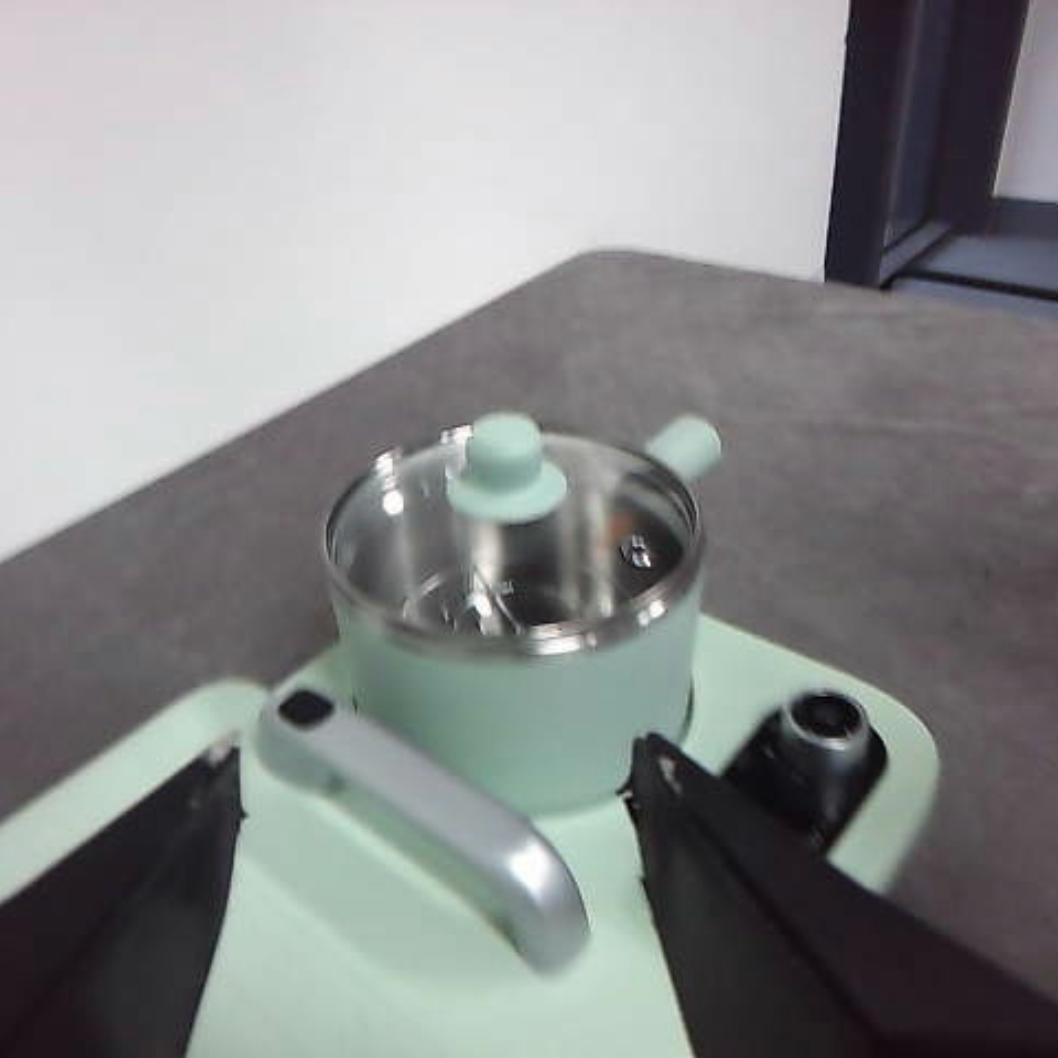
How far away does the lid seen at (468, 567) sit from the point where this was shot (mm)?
Somewhere near 482 mm.
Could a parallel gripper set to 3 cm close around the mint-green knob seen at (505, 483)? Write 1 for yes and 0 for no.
0
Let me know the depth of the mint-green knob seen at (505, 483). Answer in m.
It's about 0.392 m away.
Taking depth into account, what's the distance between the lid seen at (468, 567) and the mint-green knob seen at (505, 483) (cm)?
I'd say 9.8 cm.
